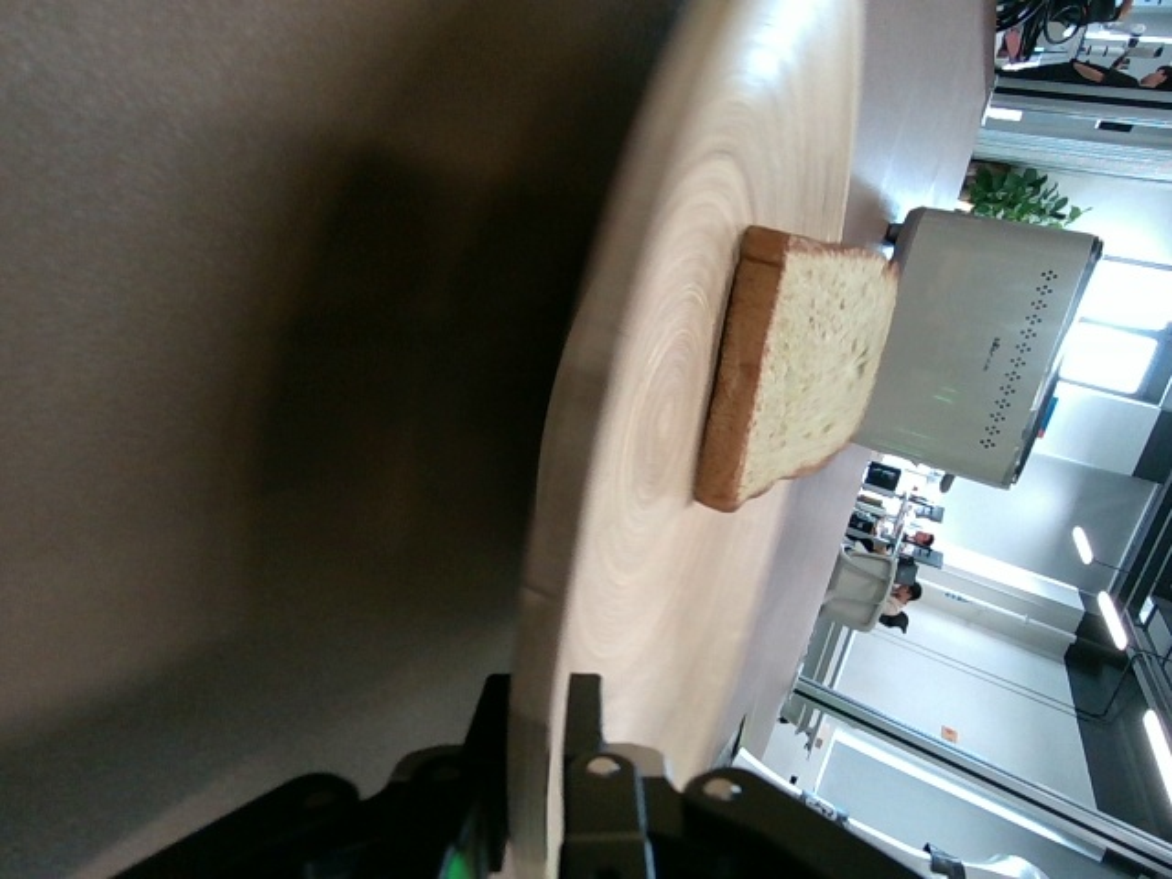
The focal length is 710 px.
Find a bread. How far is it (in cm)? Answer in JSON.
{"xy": [812, 303], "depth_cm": 25.5}
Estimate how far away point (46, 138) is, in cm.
8.1
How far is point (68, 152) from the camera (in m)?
0.08
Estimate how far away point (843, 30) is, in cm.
25.9
